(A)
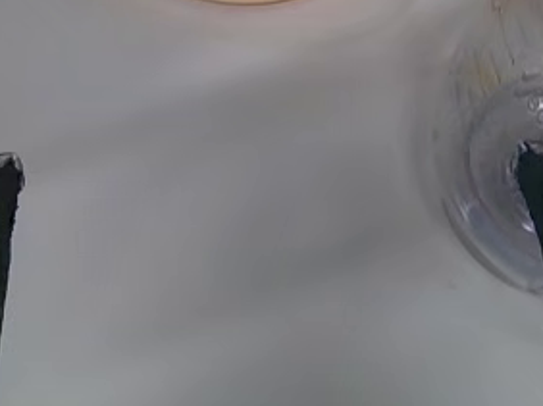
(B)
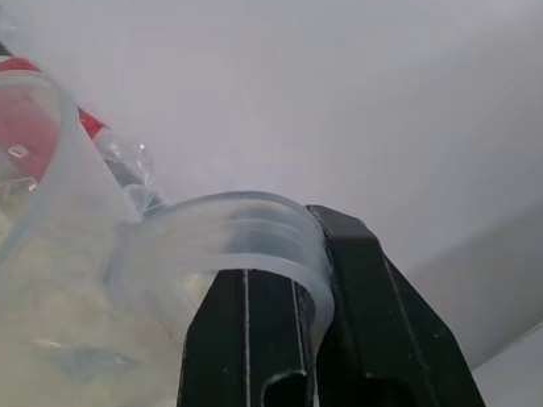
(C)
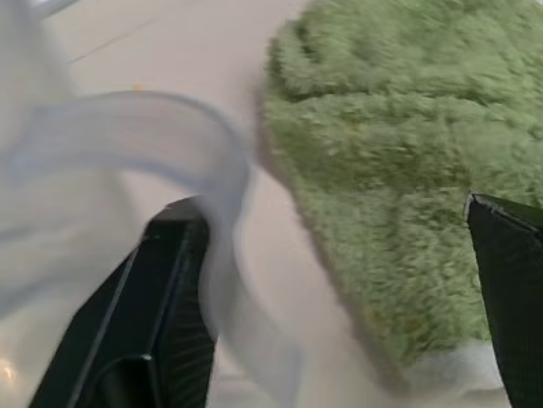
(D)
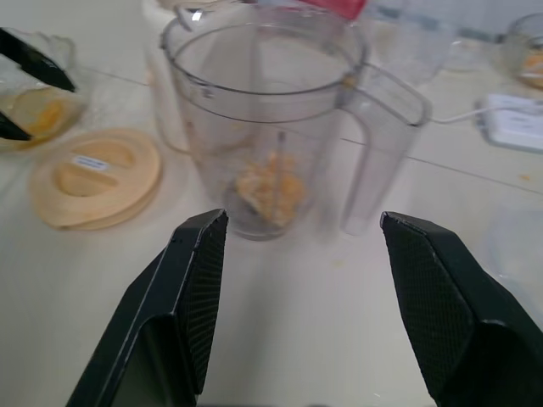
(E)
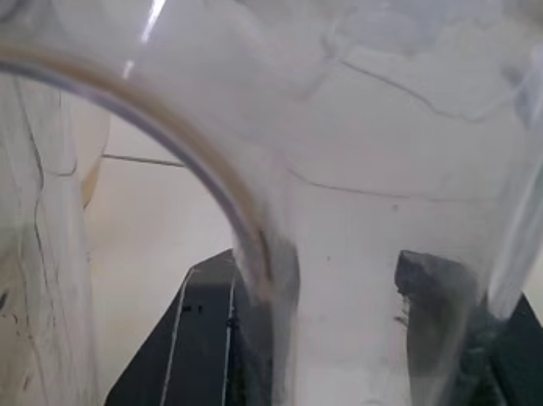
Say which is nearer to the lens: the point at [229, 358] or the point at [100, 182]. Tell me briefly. Looks like the point at [229, 358].
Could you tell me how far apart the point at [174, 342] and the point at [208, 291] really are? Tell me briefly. 0.9 cm
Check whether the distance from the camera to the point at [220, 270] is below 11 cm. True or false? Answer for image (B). true
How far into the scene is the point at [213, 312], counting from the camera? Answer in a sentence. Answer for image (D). I'd estimate 7.7 cm.
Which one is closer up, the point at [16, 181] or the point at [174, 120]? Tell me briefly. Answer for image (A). The point at [16, 181], by the look of it.
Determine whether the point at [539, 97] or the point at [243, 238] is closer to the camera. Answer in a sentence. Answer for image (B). It looks like the point at [243, 238] is nearer.
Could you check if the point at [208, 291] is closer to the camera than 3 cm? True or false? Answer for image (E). false
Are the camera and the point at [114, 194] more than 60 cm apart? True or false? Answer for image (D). false
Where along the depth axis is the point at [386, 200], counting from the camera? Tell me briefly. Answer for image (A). 26.3 cm.
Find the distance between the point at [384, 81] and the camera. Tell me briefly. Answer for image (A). Maybe 28.0 cm.
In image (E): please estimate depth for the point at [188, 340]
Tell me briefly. Depth: 6.8 cm.
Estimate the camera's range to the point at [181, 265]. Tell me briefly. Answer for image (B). Around 7.5 cm.
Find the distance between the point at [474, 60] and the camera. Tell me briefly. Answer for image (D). 54.8 cm or so.
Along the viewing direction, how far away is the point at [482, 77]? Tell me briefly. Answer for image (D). Close to 51.8 cm.
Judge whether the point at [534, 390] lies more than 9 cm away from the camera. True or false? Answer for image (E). false
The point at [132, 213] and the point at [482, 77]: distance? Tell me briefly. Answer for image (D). About 54.4 cm.
